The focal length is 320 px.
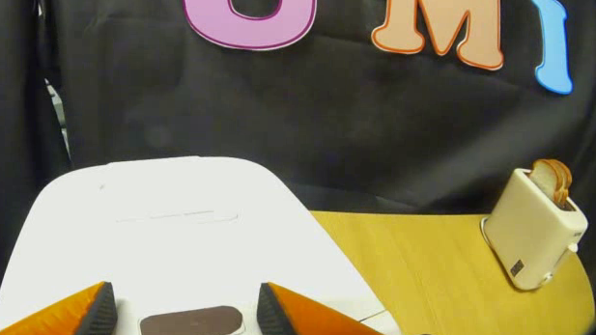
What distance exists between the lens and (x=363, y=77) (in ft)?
1.941

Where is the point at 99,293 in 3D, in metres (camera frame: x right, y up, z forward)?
(-0.086, -0.069, 0.110)

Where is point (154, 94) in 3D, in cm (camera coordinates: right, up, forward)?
(-28.4, 17.2, 55.8)

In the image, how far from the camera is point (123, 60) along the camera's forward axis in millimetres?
497

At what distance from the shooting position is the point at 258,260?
0.690 ft

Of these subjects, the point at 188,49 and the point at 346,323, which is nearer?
the point at 346,323

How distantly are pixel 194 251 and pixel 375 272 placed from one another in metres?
0.340

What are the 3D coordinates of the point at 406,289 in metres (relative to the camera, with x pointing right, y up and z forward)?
(0.182, -0.205, 0.427)

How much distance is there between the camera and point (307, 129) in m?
0.651

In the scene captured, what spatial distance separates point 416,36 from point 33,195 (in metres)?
0.869

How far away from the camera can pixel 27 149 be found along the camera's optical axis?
1.390ft

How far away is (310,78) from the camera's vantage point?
23.36 inches

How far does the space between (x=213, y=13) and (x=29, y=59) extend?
0.383 metres

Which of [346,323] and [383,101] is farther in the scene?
[383,101]

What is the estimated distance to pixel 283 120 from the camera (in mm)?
638

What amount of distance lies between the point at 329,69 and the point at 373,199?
357 mm

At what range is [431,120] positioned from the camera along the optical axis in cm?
64.3

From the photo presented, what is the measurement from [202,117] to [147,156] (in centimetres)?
16.3

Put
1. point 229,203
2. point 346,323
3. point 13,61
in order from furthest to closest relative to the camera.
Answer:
1. point 13,61
2. point 229,203
3. point 346,323

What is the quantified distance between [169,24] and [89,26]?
0.162 metres

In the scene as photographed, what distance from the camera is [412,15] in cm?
51.3

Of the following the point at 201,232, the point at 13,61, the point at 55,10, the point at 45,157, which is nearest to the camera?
the point at 201,232
